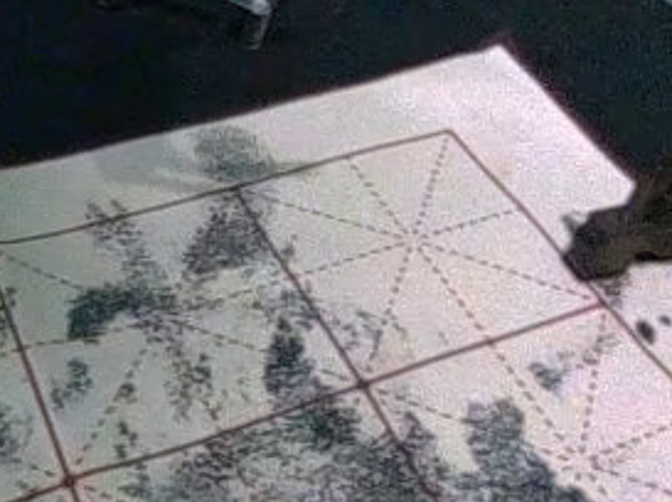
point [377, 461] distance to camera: 295 mm.
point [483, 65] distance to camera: 444 mm.
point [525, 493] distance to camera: 295 mm.
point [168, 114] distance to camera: 392 mm.
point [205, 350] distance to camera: 313 mm.
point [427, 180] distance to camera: 386 mm.
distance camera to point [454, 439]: 305 mm.
